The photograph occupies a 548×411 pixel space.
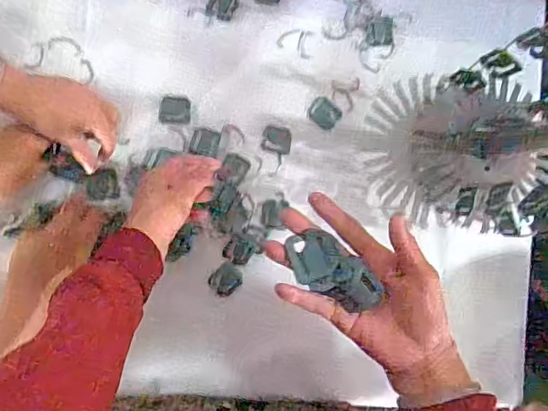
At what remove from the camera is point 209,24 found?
0.66 m

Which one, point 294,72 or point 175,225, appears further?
point 294,72

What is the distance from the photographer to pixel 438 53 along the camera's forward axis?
0.70m

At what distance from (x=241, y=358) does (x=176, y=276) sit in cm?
13.2

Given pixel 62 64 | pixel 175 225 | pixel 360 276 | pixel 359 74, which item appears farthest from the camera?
pixel 359 74

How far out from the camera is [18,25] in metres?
0.62

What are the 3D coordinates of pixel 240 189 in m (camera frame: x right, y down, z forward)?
(-0.043, -0.021, 0.659)

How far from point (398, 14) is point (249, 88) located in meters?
0.23

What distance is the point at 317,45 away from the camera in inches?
26.95

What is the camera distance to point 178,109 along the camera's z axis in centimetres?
65.6

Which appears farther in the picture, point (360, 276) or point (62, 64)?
point (62, 64)

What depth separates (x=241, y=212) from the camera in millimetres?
659

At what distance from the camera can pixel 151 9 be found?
0.65 m

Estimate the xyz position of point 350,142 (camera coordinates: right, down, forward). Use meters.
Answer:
(0.103, -0.084, 0.688)

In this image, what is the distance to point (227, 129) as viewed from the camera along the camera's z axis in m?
0.66

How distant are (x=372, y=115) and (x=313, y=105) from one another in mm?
83

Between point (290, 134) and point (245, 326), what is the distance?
0.26 metres

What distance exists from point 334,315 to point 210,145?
1.063 ft

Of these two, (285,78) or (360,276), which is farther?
(285,78)

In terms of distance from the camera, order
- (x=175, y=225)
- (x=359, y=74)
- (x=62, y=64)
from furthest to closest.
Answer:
1. (x=359, y=74)
2. (x=62, y=64)
3. (x=175, y=225)

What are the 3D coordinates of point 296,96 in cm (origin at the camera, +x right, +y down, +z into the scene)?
(2.9, -14.4, 67.8)

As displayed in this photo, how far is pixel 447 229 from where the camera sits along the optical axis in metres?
0.71

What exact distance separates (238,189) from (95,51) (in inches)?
9.79
